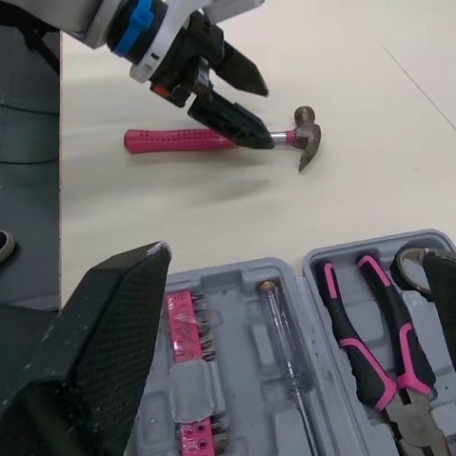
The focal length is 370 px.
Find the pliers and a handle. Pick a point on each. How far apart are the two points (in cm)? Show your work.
Pliers: at (401, 400), depth: about 21.8 cm
Handle: at (376, 389), depth: about 21.1 cm
Offset across the image: about 1.9 cm
Depth offset = 21.8 - 21.1 = 0.7 cm
Distance = sqrt(offset across the image^2 + depth offset^2) = sqrt(1.9^2 + 0.7^2) = 2.0 cm
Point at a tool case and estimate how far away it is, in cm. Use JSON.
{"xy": [241, 386], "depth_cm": 22.0}
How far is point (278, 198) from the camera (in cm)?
31.4
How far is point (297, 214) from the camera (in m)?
0.306
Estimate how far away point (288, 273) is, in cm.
24.8
